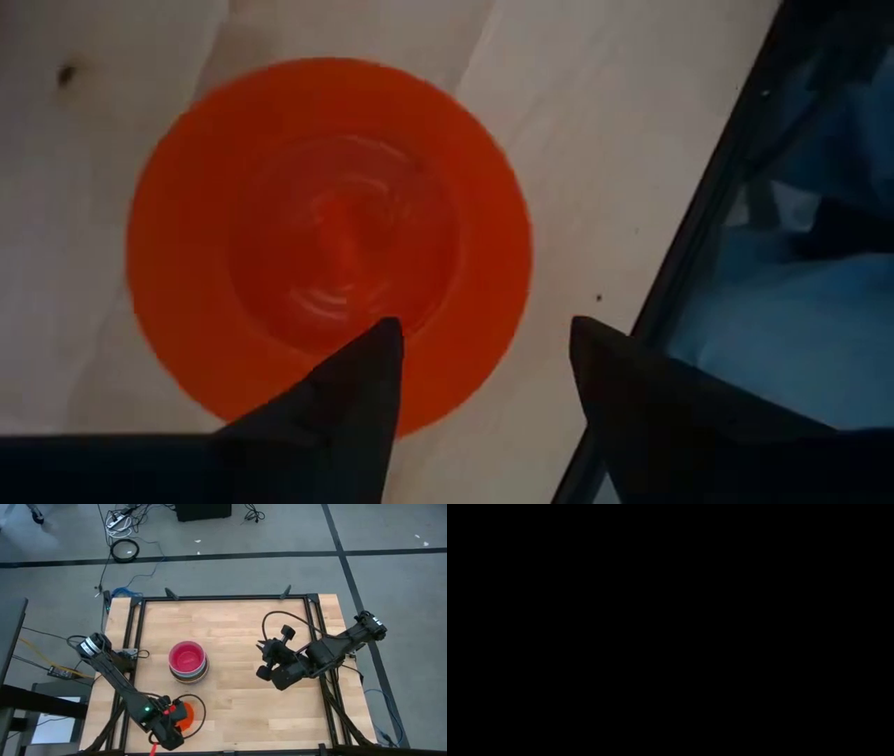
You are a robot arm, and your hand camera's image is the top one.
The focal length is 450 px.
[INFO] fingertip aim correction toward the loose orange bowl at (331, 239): 2 inches left / 0 inches up
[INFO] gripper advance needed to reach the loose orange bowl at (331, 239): 3 inches
